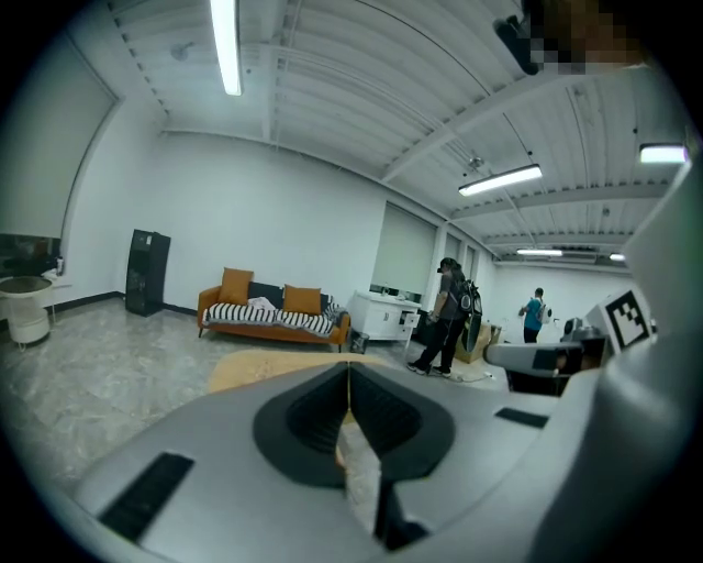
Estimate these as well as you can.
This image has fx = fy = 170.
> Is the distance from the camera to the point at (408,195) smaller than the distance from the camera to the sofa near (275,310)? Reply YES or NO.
NO
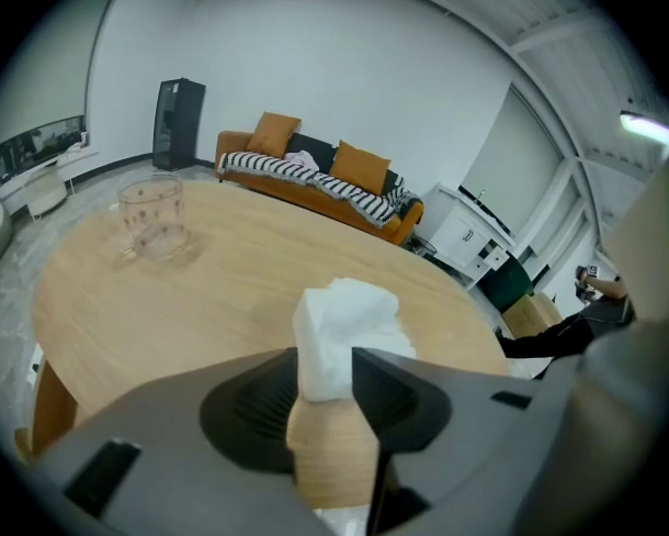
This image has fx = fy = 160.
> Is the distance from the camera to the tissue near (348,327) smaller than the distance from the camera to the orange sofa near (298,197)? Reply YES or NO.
YES
